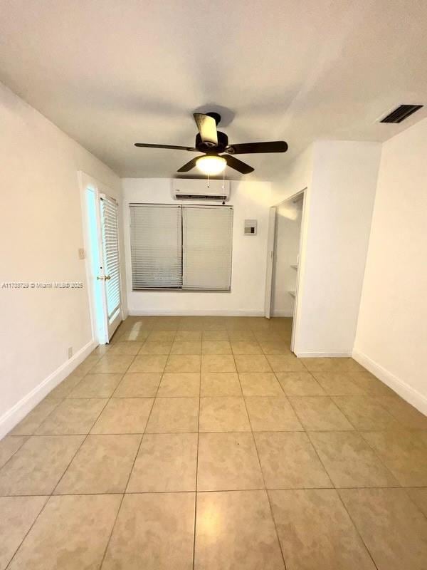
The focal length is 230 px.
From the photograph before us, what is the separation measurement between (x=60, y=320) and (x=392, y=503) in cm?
283

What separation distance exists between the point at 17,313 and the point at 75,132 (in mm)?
1815

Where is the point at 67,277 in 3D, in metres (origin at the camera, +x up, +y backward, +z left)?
(0.08, -2.40, 1.51)

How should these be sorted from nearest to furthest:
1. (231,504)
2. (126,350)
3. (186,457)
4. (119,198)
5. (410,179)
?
(231,504) → (186,457) → (410,179) → (126,350) → (119,198)

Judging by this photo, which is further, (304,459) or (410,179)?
(410,179)

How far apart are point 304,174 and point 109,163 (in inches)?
102

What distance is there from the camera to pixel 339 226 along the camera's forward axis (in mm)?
2584

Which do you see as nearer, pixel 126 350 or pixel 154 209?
pixel 126 350

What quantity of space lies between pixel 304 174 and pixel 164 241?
245 centimetres

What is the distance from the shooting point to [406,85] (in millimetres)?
1529

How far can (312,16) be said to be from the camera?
109 cm

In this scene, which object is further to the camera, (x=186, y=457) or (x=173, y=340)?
(x=173, y=340)

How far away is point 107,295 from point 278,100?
280cm

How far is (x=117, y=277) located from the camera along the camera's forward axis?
146 inches

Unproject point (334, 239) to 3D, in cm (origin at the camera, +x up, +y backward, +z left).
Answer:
(52, -261, -135)

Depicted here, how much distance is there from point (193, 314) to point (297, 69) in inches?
142

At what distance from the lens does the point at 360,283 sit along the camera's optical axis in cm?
272

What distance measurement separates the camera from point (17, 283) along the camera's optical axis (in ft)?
5.80

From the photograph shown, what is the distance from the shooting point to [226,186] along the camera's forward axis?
3.88 metres

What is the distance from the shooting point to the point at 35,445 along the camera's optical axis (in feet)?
5.22

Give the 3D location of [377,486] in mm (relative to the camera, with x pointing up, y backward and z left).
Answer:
(-1178, -1356, -958)

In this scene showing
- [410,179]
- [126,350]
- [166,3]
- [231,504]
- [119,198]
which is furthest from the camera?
[119,198]

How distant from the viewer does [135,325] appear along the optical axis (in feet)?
12.5
